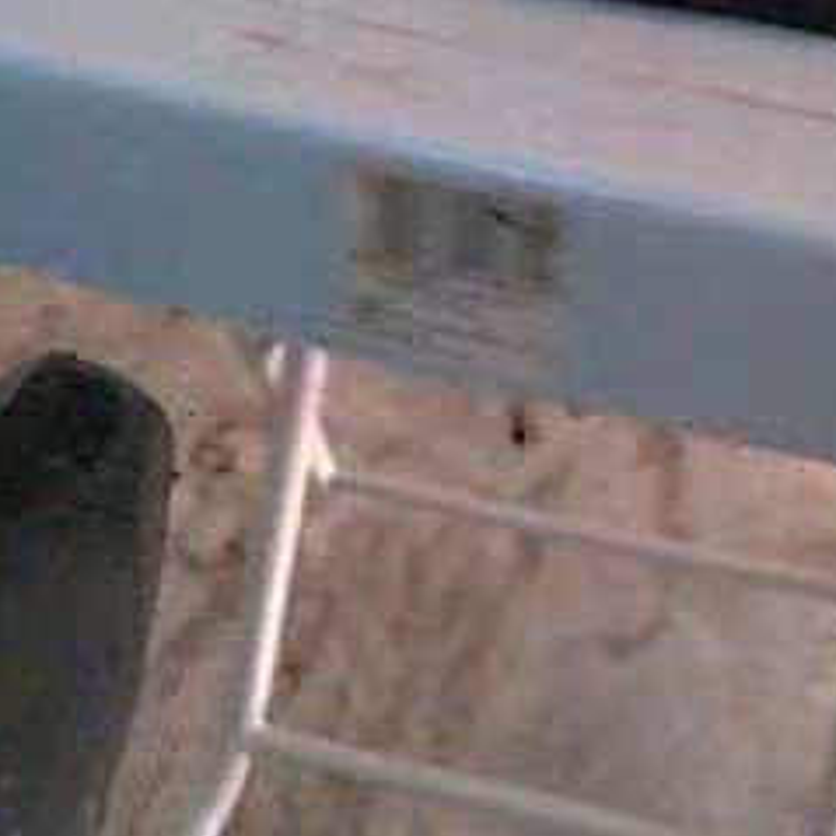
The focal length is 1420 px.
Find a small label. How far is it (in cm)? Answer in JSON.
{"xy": [449, 264], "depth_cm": 20.1}
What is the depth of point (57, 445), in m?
0.084
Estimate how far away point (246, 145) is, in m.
0.199
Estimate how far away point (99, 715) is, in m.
0.085
